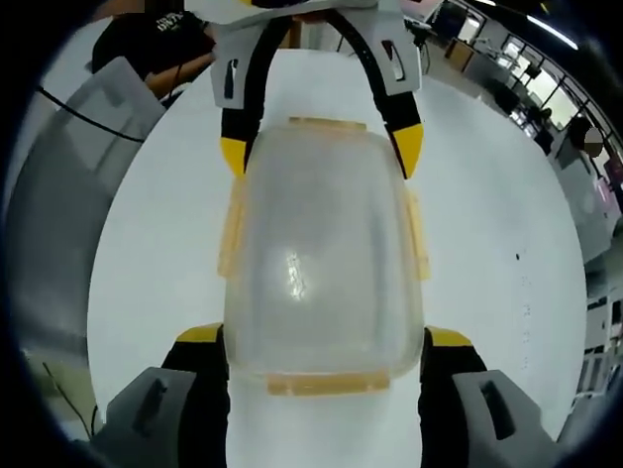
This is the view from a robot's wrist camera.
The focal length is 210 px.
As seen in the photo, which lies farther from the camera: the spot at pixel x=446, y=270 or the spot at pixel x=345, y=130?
The spot at pixel x=446, y=270.
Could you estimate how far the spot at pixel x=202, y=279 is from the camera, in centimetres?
The camera is 16.7 cm from the spot at pixel x=202, y=279.
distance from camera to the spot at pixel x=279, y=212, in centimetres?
It's roughly 13.4 cm from the lens.
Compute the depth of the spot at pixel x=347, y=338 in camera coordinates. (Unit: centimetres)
About 10.1 cm from the camera.
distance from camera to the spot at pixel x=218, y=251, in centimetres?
17.7 cm, roughly.
